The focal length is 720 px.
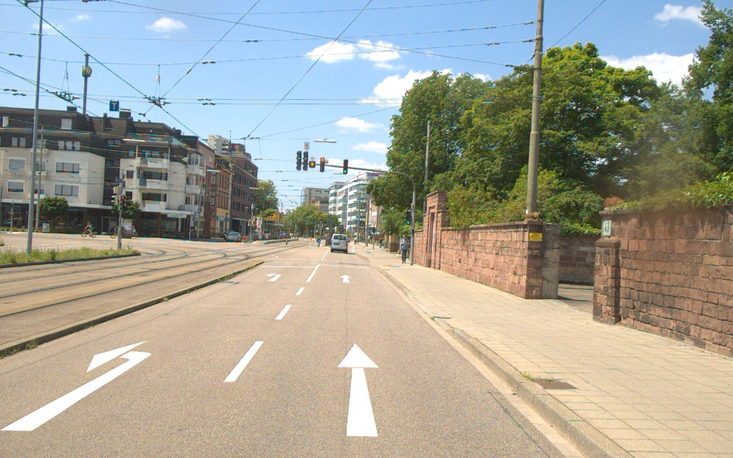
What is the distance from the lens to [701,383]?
730 cm

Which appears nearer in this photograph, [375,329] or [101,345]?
[101,345]

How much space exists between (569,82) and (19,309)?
120ft

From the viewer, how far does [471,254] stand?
1055 inches

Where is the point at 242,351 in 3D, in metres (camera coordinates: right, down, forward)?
(-1.65, 1.55, 9.46)

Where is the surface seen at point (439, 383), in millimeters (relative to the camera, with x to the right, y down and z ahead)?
(768, 1552, 7536)

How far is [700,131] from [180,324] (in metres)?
33.3

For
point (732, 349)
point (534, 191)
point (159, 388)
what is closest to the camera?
point (159, 388)

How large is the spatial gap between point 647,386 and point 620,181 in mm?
36655

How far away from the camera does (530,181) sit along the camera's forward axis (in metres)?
23.8

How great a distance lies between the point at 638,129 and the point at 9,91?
114ft

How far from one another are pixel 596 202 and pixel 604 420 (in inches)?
1318

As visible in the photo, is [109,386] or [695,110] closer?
[109,386]

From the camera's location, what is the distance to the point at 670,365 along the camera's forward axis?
835 centimetres

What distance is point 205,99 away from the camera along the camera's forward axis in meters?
23.4

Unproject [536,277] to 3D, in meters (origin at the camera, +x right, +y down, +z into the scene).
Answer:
(4.45, 1.21, 18.75)

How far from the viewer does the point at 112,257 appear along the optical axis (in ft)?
112

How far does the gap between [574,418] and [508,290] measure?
50.3 feet

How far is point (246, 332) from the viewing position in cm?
1146

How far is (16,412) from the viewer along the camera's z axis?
6108 mm

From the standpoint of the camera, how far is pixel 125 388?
7.11 meters

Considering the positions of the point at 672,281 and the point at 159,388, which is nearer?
the point at 159,388

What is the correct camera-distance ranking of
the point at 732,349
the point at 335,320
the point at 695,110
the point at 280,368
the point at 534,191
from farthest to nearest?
the point at 695,110 → the point at 534,191 → the point at 335,320 → the point at 732,349 → the point at 280,368
